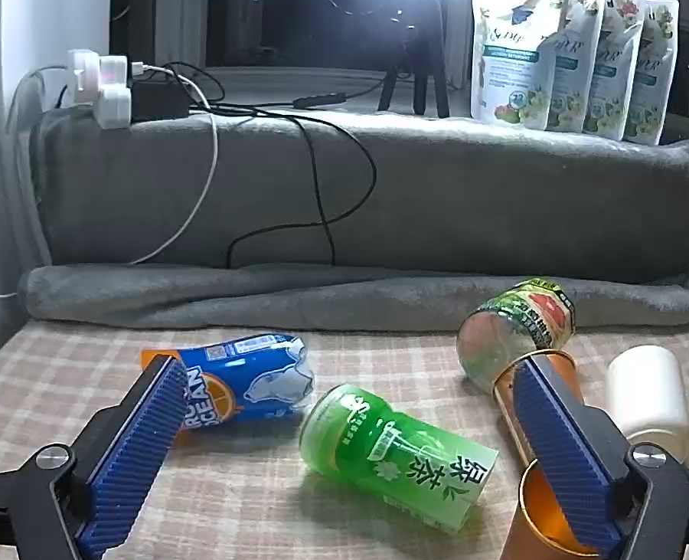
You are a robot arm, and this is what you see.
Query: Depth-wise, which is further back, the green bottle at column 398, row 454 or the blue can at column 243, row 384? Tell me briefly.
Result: The blue can is further.
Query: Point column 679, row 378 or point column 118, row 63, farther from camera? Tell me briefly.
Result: I think point column 118, row 63.
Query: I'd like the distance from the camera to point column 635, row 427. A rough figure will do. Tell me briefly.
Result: Point column 635, row 427 sits about 27 centimeters away.
